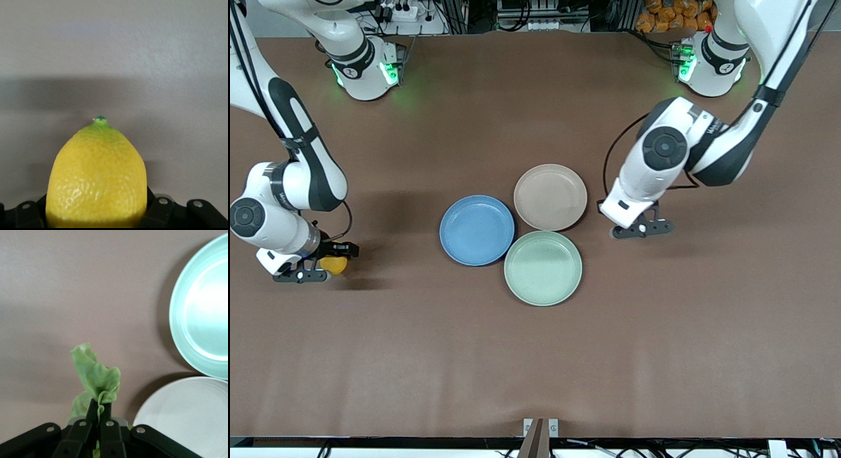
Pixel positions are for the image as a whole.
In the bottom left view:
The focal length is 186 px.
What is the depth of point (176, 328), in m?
0.255
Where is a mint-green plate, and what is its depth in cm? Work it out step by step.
Position in the image: (219, 305)
Edges: (216, 238), (216, 377)
Span in pixels = 377 - 238 = 139 px
Physical span: about 18.5 cm
Distance from the camera = focal length * physical span / span in pixels = 186 * 18.5 / 139 = 24.8 cm
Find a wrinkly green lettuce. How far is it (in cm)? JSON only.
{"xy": [96, 374], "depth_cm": 14.3}
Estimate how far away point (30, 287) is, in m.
0.259
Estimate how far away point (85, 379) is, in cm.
14.5
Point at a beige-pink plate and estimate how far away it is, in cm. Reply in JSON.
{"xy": [197, 420], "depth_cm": 30.1}
